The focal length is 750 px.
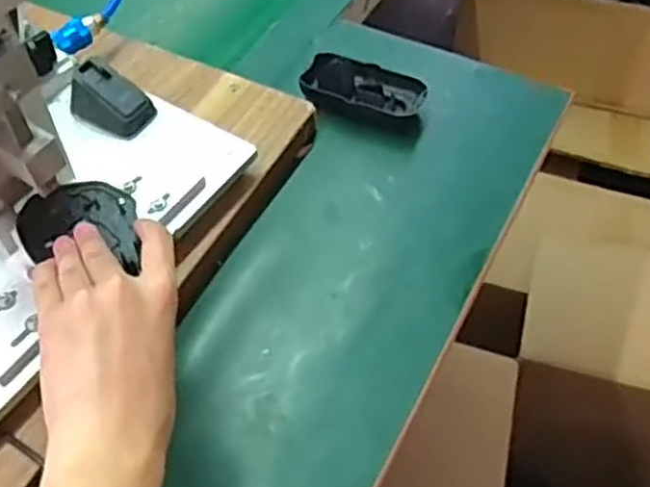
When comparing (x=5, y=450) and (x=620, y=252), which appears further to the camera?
(x=620, y=252)

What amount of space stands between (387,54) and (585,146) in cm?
43.2

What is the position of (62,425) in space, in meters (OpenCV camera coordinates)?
(-0.133, 0.091, 0.375)

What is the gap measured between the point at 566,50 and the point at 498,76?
45.9 centimetres

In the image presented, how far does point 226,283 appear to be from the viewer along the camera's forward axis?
568 millimetres

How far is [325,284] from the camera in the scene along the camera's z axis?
0.575 metres

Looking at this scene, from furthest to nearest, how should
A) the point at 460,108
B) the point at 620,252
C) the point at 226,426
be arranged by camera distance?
the point at 620,252 > the point at 460,108 > the point at 226,426

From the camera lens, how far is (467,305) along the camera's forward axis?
0.547 metres

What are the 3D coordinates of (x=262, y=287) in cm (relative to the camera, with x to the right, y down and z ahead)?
(-4.8, 3.2, 56.9)

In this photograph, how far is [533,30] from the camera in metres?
1.103

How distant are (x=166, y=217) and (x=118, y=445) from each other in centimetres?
20.4

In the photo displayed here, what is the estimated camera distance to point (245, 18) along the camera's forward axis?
0.767 meters

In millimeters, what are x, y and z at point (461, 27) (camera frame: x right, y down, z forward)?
(198, -318, 1097)

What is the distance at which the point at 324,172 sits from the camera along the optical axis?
0.630 meters

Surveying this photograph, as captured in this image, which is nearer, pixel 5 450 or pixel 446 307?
pixel 5 450

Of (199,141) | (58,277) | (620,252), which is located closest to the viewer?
(58,277)

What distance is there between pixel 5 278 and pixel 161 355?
0.557 feet

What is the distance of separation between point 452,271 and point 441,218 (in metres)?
0.050

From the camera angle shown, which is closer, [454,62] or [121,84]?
[121,84]

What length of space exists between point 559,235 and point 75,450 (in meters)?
0.781

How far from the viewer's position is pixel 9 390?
0.466 metres

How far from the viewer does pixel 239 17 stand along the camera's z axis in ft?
2.535

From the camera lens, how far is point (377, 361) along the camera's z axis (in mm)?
544
